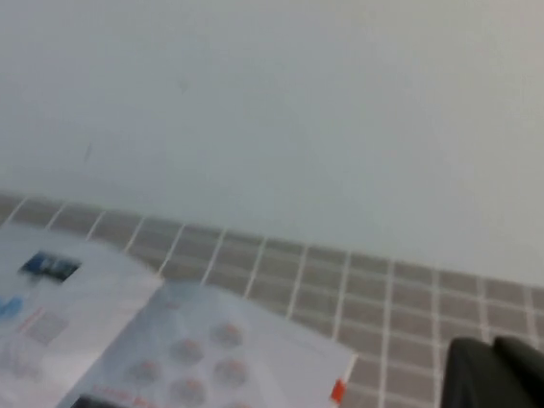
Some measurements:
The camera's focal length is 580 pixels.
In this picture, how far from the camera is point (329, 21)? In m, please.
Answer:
I'd say 0.521 m.
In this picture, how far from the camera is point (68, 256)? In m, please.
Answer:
I'd say 0.599 m.
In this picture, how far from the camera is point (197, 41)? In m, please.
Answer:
I'd say 0.555 m.
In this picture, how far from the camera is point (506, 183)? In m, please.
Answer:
I'd say 0.590 m.
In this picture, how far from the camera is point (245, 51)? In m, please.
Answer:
I'd say 0.552 m.
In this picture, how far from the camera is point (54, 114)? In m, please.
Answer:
I'd say 0.640 m.
